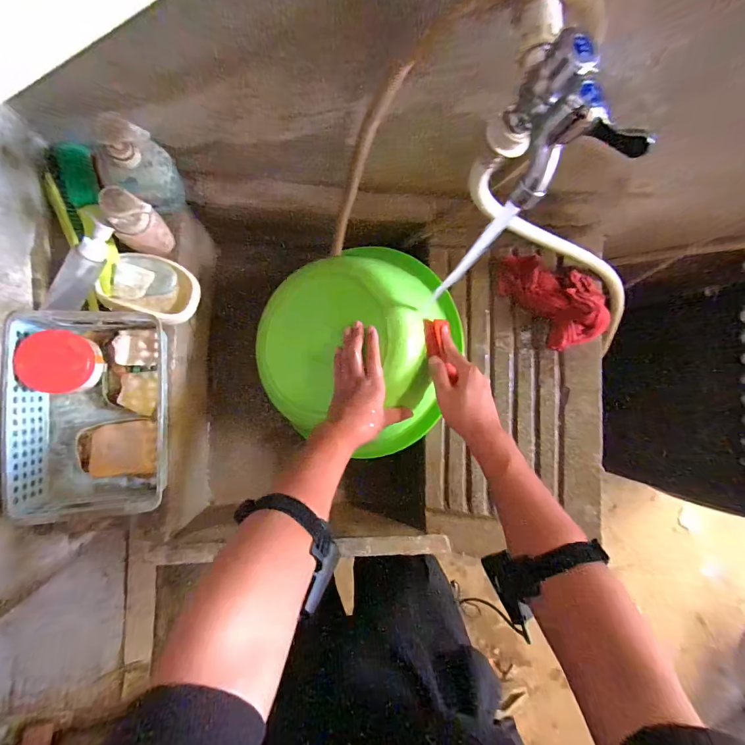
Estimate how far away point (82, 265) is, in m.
0.486
